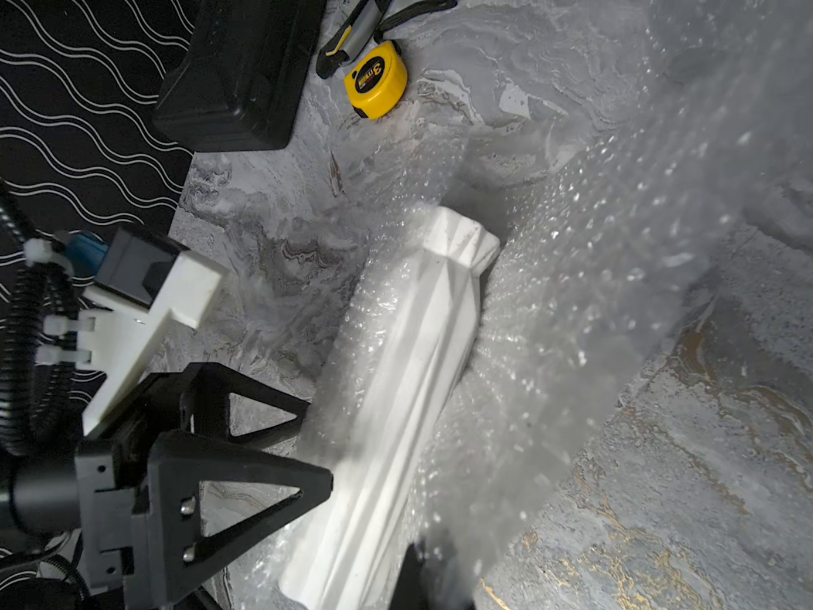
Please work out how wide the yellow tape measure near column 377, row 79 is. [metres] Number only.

0.06

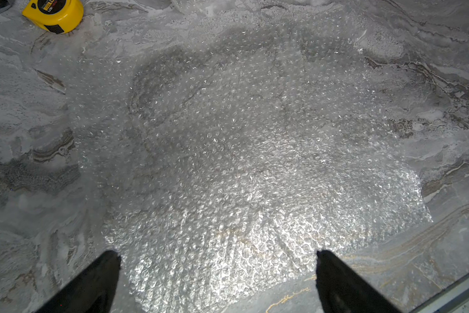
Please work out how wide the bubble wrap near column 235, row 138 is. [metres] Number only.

0.41

